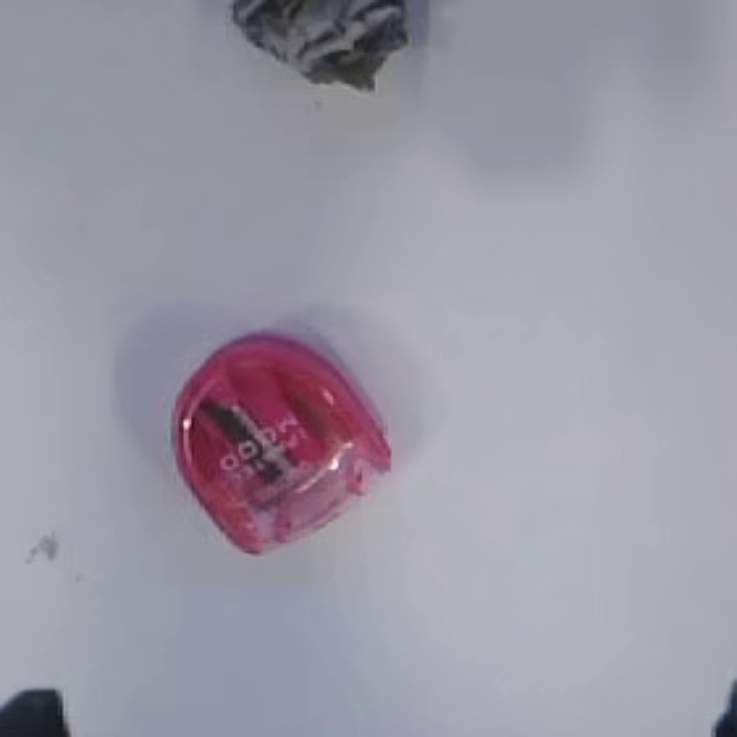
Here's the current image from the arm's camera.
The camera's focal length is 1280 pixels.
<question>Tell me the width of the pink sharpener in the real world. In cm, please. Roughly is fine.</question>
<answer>Looks like 4 centimeters.</answer>
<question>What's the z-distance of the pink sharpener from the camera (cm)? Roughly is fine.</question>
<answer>25 centimeters, roughly.</answer>
